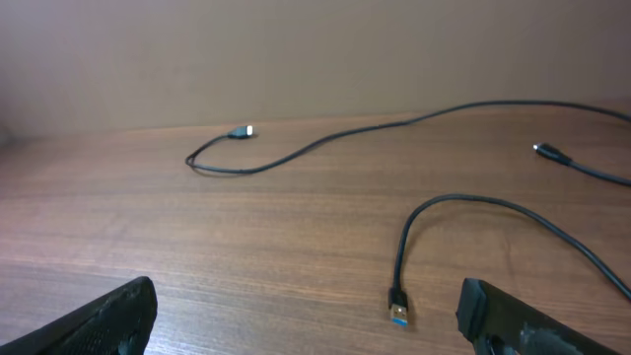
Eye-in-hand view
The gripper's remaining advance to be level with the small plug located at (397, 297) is 12.4 cm.
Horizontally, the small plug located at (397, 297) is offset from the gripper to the right.
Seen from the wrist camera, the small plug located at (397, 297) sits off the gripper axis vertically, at 12.6 cm down.
